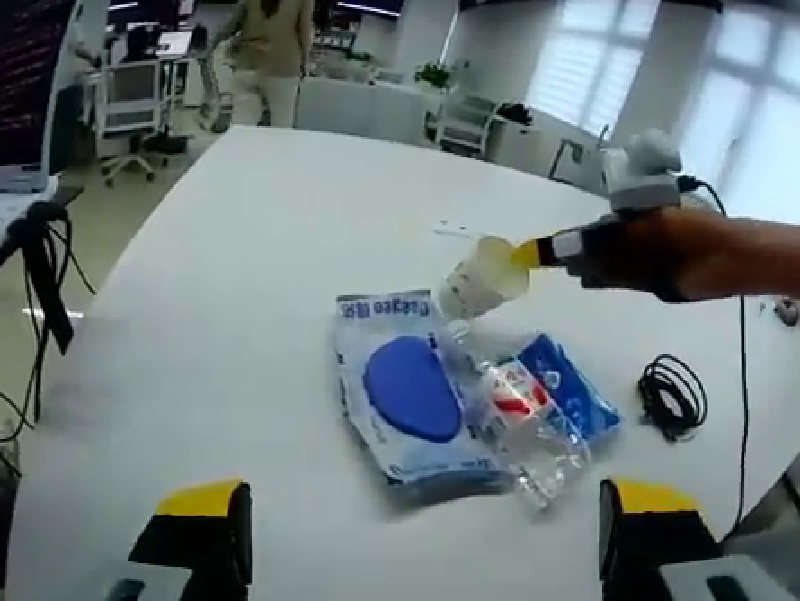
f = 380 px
* **grip width for the paper cup:** 5.4 cm
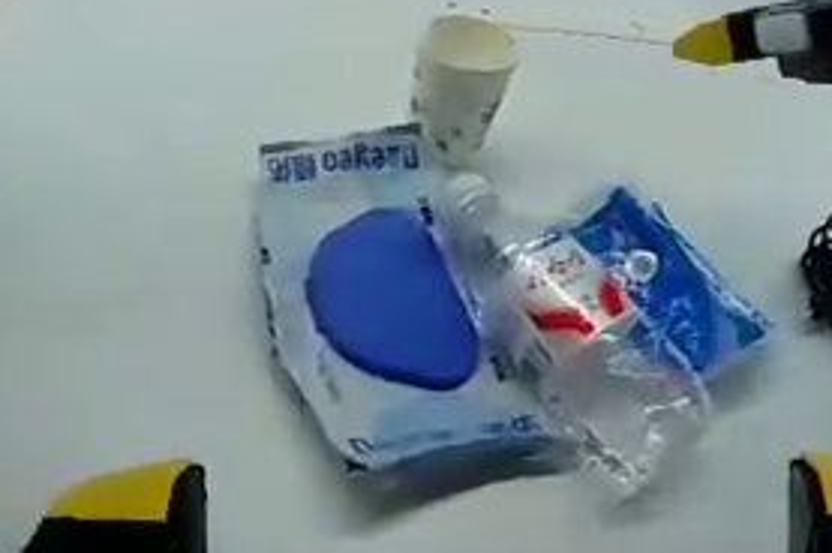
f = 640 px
* **grip width for the white paper cup:** 5.5 cm
